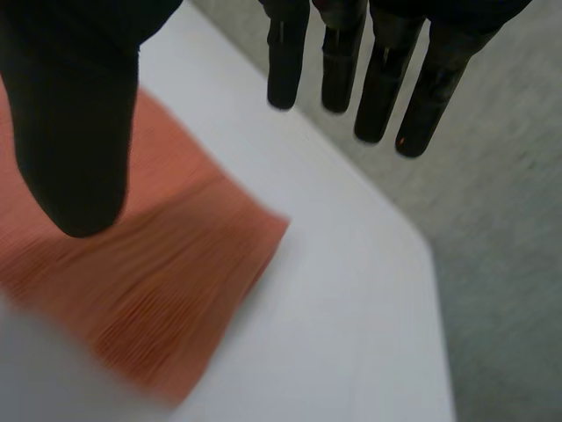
Prompt: Is the camera more than 100 cm away from pixel x=453, y=123?
Response: no

Prompt: Compute the depth of pixel x=442, y=256 in camera coordinates. In centimeters, please.
Response: 66.1 cm

Prompt: Which one's nearer, pixel x=536, y=399 or pixel x=457, y=199?
Response: pixel x=457, y=199

Prompt: Pixel x=333, y=343 is it farther from camera than pixel x=459, y=192?
Response: no

Prompt: Quick one: depth of pixel x=497, y=250, in centimeters?
Response: 62.4 cm

Prompt: Pixel x=497, y=250 and pixel x=333, y=343: distance, in centimeters?
Response: 50.5 cm

